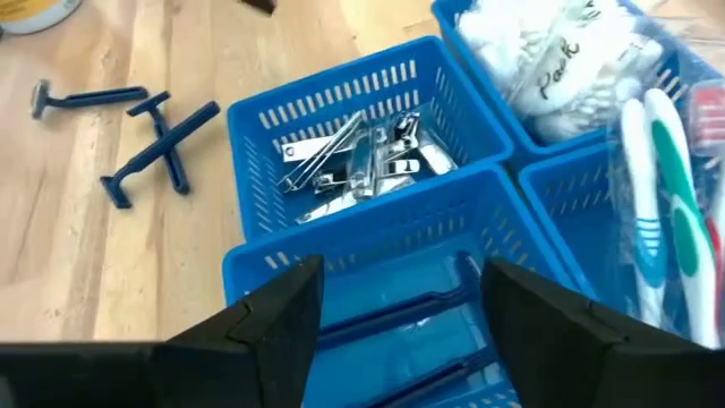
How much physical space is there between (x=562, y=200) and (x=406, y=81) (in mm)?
133

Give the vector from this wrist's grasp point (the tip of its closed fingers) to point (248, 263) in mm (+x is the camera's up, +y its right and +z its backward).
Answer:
(-12, -71, -83)

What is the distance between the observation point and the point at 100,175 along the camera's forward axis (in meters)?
0.313

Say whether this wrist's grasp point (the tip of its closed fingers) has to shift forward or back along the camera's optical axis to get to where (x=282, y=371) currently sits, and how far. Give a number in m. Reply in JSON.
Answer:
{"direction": "back", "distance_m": 0.039}

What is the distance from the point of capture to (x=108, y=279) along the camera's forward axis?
261 mm

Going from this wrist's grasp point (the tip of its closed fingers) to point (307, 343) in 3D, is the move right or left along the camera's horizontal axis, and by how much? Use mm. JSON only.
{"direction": "left", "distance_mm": 24}

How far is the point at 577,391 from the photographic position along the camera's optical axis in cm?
6.4

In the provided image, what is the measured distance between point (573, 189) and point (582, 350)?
0.166m

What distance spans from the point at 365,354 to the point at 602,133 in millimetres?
174

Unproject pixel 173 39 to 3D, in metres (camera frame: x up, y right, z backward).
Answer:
(0.182, -0.208, -0.397)

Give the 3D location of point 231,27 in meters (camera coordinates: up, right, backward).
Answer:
(0.191, -0.142, -0.391)

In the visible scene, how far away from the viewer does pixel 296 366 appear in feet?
0.257

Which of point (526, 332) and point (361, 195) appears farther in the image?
point (361, 195)

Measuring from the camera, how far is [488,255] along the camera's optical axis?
0.215 meters

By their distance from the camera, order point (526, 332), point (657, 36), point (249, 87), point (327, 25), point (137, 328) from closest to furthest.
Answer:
1. point (526, 332)
2. point (657, 36)
3. point (137, 328)
4. point (249, 87)
5. point (327, 25)

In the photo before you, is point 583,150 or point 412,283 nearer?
point 583,150

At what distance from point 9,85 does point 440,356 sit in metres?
0.523

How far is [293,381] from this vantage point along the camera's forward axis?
0.256 ft

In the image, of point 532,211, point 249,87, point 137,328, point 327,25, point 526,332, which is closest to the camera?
point 526,332

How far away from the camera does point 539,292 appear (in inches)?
3.02

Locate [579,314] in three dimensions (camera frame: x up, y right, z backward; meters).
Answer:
(-0.020, 0.040, -0.068)

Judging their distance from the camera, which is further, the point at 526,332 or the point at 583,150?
the point at 583,150

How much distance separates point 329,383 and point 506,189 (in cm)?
14.2

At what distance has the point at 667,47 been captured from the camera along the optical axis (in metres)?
0.195

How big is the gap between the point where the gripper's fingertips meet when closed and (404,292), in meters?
0.117

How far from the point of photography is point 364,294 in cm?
22.3

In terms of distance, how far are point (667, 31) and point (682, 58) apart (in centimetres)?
2.1
